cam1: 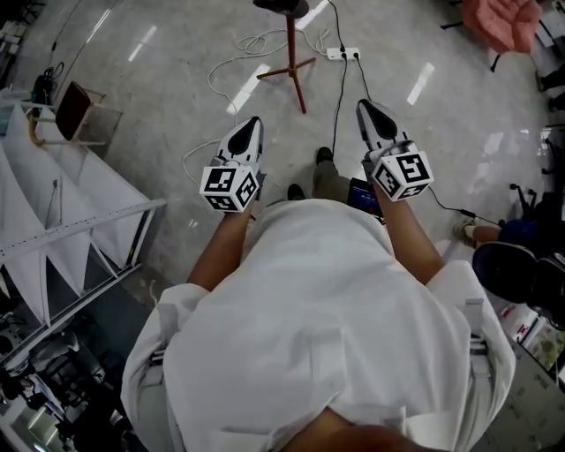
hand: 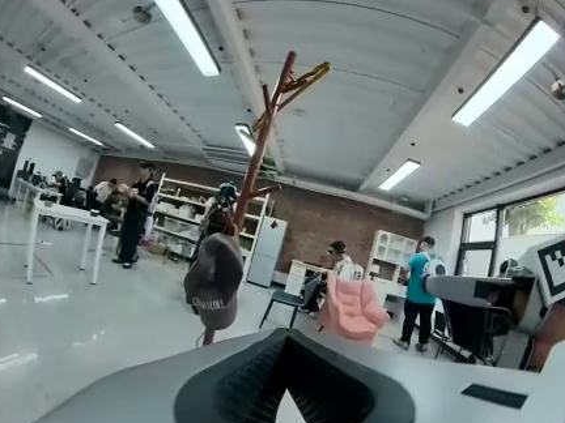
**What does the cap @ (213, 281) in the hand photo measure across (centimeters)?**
12.9 cm

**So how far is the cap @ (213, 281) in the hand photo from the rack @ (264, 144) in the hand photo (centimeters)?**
approx 41.9 cm

